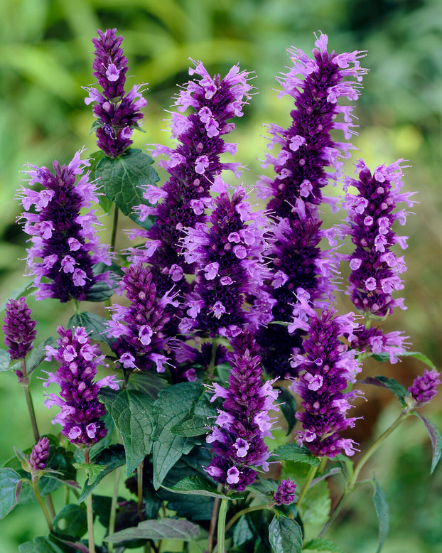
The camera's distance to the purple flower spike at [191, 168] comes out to 348 millimeters.
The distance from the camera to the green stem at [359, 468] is 360 millimeters.
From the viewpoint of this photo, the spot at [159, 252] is 358 millimeters away.
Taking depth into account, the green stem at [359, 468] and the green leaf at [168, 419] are 87 millimeters apart.
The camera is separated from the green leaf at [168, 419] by 326 millimeters.
